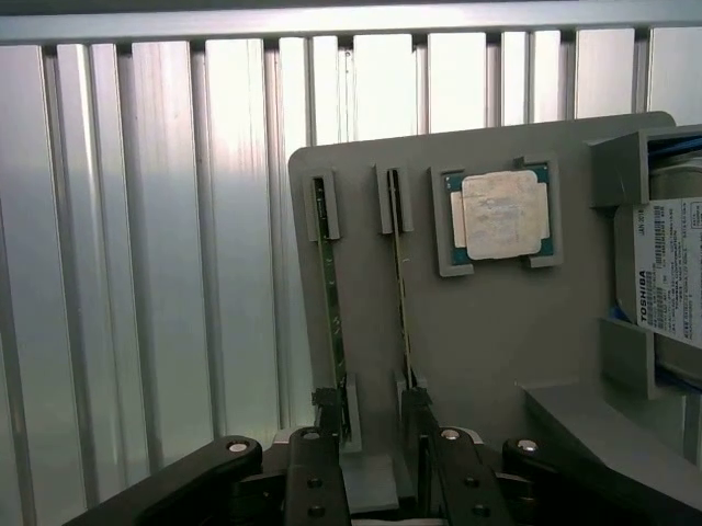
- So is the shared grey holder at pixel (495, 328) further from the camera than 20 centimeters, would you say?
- Yes.
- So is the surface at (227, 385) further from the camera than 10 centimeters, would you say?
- Yes.
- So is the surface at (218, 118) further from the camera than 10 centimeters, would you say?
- Yes.
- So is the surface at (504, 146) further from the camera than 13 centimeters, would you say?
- Yes.
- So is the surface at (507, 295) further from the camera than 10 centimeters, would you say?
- Yes.
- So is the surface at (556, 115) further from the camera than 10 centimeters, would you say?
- Yes.
